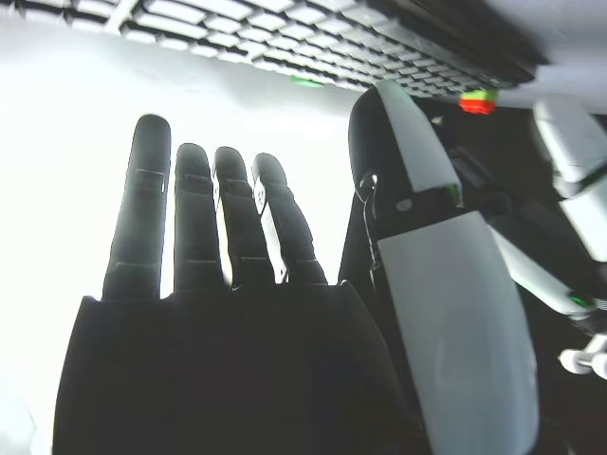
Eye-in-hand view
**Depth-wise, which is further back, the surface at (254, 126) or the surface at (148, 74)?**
The surface at (254, 126)

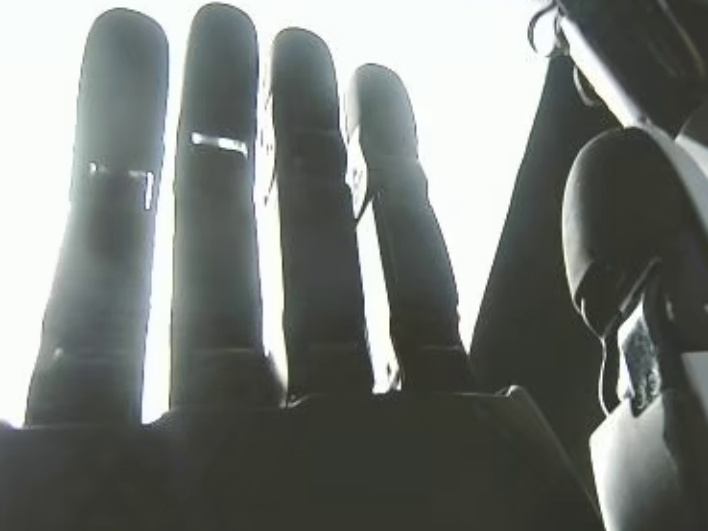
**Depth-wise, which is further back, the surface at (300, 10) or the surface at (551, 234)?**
The surface at (551, 234)

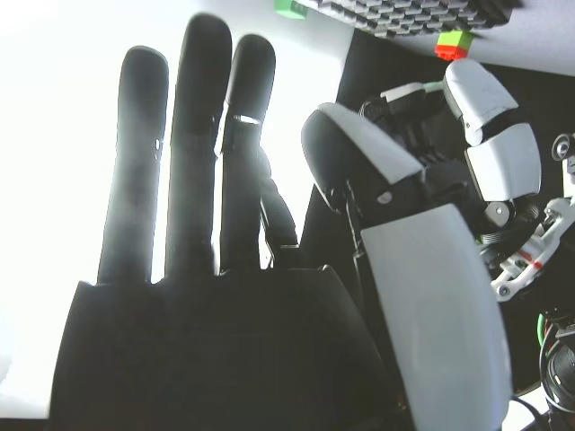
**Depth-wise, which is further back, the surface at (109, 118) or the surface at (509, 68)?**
The surface at (509, 68)

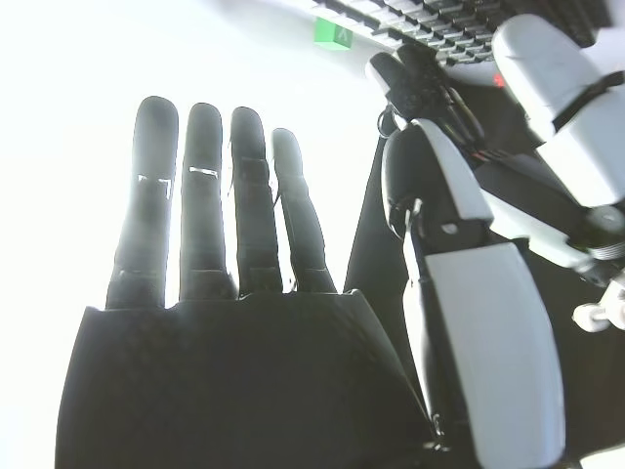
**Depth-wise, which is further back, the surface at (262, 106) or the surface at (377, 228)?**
The surface at (377, 228)

